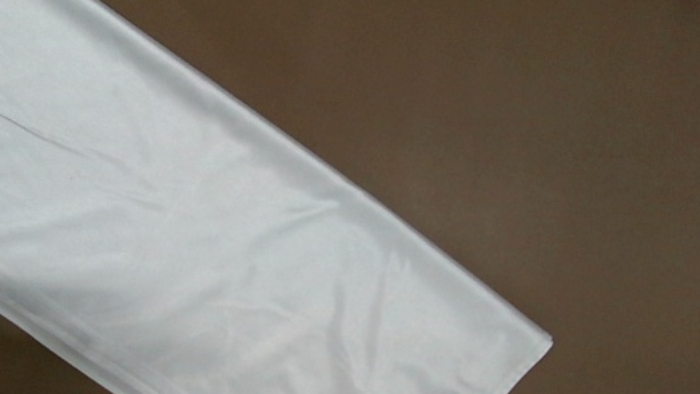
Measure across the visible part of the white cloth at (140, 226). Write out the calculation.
True size ≈ 35.1 cm
Endpoints: (53, 349), (232, 98)
Size in pixels = √((232 − 53)² + (349 − 98)²) = 308 px
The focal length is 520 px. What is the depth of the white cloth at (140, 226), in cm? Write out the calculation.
Depth = focal length × true size ÷ size in pixels = 520 × 35.1 ÷ 308 = 59.3 cm
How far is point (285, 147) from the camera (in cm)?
59.7
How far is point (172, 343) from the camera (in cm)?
59.6
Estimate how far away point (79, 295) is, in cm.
58.8
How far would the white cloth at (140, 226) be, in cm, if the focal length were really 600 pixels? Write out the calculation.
Depth = focal length × true size ÷ size in pixels = 600 × 35.1 ÷ 308 = 68.4 cm
